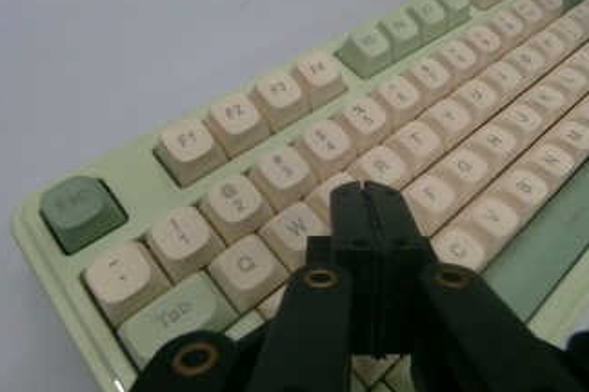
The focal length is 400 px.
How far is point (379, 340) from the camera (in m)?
0.076
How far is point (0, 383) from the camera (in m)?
0.121
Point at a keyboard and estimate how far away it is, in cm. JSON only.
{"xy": [502, 100], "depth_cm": 16.5}
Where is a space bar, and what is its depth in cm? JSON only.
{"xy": [540, 254], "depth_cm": 12.5}
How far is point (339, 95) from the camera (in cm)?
15.8
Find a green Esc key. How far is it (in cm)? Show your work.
Position in the image: (82, 213)
Edge pixels: (63, 182), (97, 238)
Apparent size = √((97 − 63)² + (238 − 182)²) = 66 px
Actual size ≈ 1.9 cm
Depth = focal length × actual size / apparent size = 400 × 1.9 / 66 = 11.5 cm
